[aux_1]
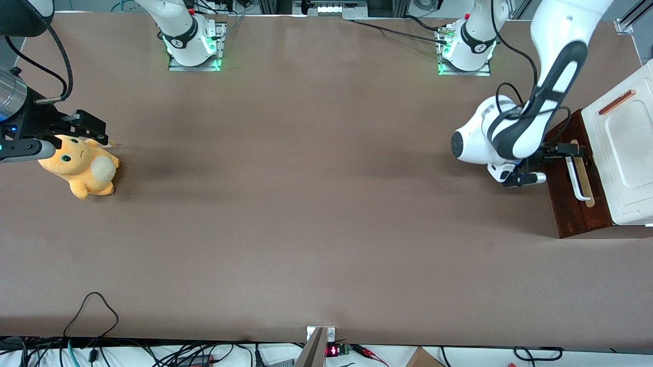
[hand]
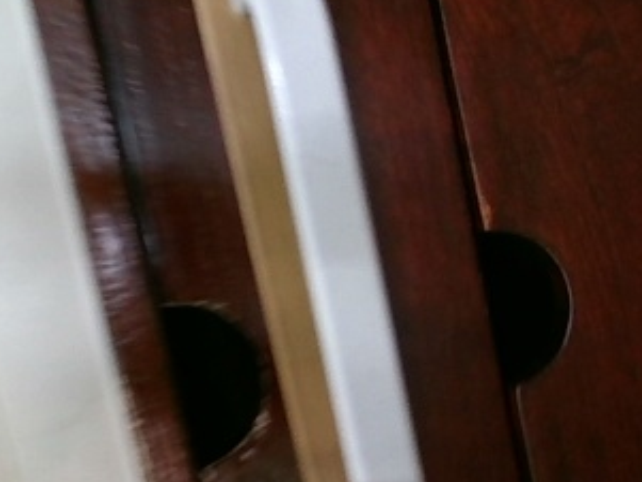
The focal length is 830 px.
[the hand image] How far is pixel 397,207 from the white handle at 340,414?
5.7 centimeters
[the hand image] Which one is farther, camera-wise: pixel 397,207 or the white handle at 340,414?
pixel 397,207
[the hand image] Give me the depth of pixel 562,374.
21.8 centimeters
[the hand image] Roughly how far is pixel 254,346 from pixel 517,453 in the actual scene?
7.5 centimeters
